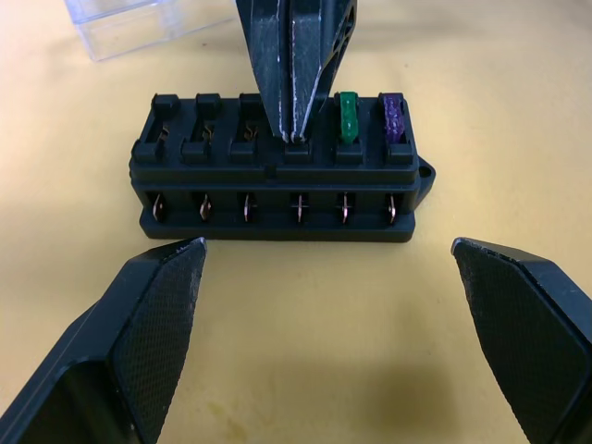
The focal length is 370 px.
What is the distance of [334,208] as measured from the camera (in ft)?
0.389

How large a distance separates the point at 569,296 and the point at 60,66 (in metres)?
0.242

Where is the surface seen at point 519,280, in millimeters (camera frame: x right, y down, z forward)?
(45, 13, 72)

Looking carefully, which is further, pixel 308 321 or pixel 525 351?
pixel 308 321

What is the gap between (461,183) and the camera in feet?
0.453

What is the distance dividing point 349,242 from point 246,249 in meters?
0.035

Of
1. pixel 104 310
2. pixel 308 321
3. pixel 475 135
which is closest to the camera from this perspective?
pixel 104 310

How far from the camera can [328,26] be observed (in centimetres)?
9.3

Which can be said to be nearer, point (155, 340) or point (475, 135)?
point (155, 340)

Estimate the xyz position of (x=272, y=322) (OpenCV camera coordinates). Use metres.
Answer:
(-0.007, 0.032, 0.111)

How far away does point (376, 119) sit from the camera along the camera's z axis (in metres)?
0.120

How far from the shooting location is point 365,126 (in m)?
0.118

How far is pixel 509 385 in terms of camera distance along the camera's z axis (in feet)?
0.244

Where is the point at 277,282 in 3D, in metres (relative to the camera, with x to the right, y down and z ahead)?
(-0.006, 0.021, 0.120)

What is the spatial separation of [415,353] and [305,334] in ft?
0.105

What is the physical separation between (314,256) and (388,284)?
2.6 centimetres

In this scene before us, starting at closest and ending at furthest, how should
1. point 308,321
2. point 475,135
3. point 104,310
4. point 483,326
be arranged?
point 104,310 < point 483,326 < point 308,321 < point 475,135

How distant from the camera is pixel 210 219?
0.405 ft

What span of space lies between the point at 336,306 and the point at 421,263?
0.032 m

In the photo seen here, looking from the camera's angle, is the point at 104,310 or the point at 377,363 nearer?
the point at 104,310

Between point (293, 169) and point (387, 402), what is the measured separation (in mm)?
69

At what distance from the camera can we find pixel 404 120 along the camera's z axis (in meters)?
0.116

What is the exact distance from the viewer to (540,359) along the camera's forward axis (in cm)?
6.5
